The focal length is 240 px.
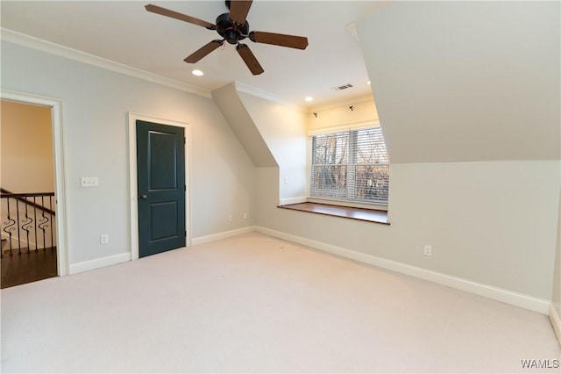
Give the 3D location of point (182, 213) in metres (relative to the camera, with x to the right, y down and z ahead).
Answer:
(-1.62, 0.44, 3.99)

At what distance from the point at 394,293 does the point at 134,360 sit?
2388 millimetres

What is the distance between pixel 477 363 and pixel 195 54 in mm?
3295

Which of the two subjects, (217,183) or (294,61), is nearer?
(294,61)

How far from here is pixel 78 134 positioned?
2939mm

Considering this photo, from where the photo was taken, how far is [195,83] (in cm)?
382

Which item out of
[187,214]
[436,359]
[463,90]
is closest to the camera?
[436,359]

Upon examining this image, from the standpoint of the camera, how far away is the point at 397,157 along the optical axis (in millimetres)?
3062

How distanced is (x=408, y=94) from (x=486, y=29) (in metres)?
0.73

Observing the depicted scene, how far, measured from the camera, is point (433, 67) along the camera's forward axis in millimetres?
2125

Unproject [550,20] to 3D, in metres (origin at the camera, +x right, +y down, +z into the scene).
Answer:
(1.77, -1.09, 1.57)

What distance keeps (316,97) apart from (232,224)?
9.43 ft

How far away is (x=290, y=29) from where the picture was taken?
2332 millimetres

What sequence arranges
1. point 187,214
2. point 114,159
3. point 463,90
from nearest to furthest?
point 463,90, point 114,159, point 187,214

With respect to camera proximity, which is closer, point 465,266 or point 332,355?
point 332,355

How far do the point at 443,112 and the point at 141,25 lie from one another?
3.07 metres

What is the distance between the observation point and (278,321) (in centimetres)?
207

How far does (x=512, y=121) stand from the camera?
215cm

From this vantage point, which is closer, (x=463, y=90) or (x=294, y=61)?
(x=463, y=90)

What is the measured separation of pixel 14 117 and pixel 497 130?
7.12 metres

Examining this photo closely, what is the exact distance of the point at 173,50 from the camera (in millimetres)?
2777

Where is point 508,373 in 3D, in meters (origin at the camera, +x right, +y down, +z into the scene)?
(1.47, 1.20, 1.55)

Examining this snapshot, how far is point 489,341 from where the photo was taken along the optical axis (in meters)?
1.85
